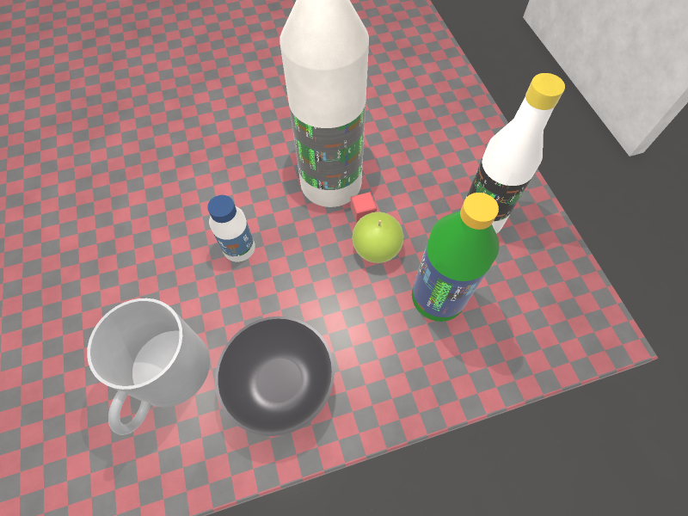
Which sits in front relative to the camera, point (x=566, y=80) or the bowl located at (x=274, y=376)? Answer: the bowl located at (x=274, y=376)
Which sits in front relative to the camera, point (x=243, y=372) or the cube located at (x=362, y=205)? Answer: point (x=243, y=372)
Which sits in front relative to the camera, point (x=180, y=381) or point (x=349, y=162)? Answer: point (x=180, y=381)
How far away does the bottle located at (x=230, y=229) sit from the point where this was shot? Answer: 53.0 cm
